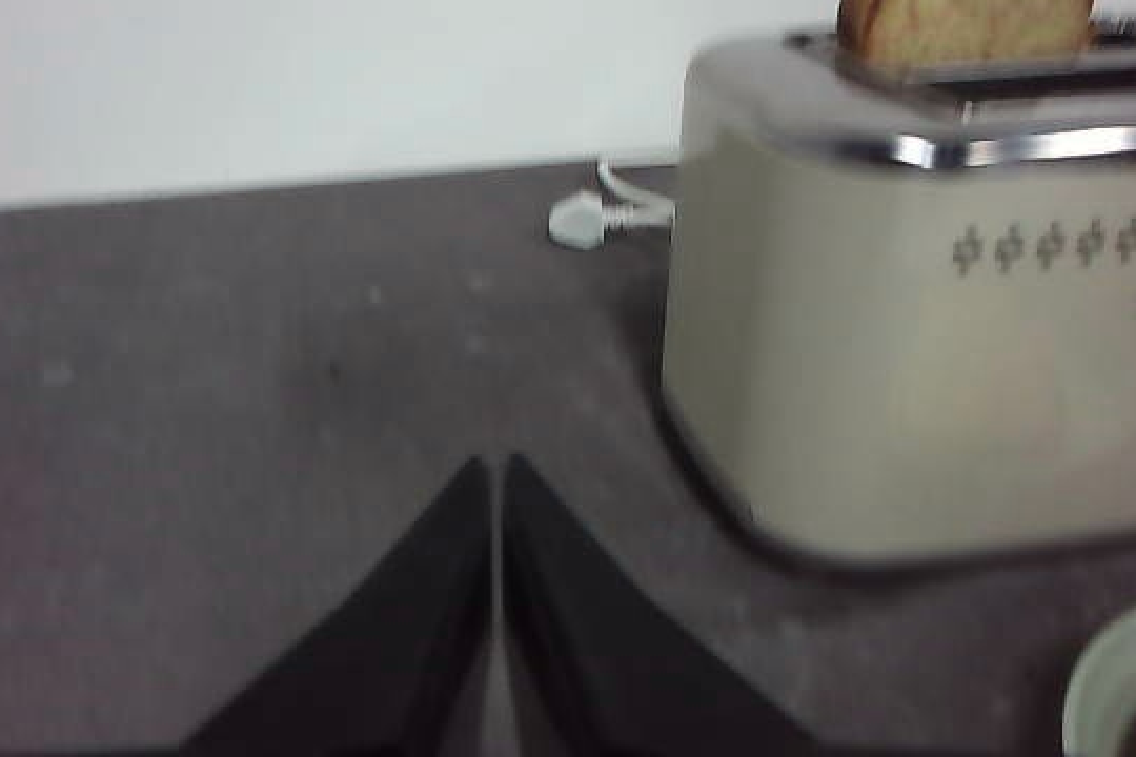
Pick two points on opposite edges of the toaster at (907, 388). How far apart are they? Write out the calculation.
Physical span ≈ 18.0 cm
Edge pixels: (907, 66), (907, 562)
Apparent span = 562 - 66 = 496 px
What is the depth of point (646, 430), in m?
0.46
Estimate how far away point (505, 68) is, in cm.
76.1
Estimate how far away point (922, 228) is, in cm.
28.7
